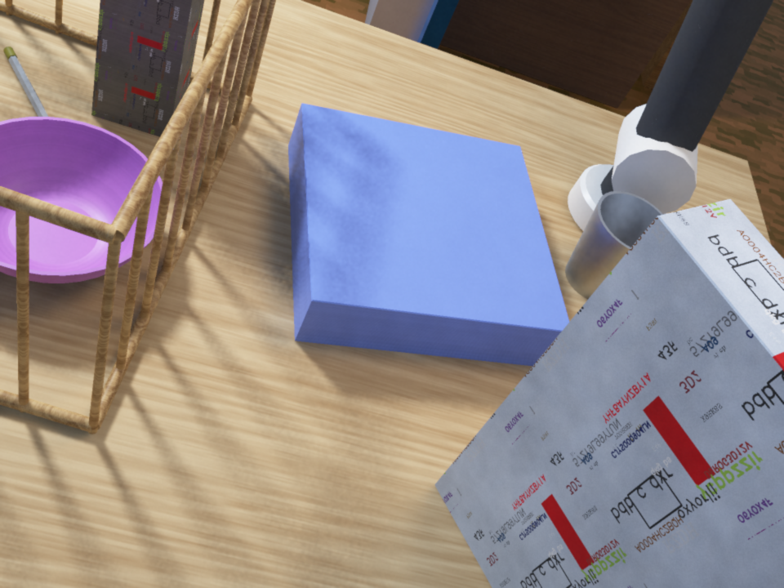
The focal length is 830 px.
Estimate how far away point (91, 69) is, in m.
0.78
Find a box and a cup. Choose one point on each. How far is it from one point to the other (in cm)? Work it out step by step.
Box: pixel (417, 242), depth ≈ 70.0 cm
Cup: pixel (603, 244), depth ≈ 75.4 cm
Difference across the image ≈ 17.0 cm
Depth difference = 75.4 − 70.0 = 5.4 cm
Distance = √(difference across the image² + depth difference²) = √(17.0² + 5.4²) = 17.8 cm
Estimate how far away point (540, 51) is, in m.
2.16
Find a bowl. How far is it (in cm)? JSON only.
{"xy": [72, 182], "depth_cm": 67.6}
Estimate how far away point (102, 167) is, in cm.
67.7
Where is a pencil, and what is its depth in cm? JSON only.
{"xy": [24, 82], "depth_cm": 73.0}
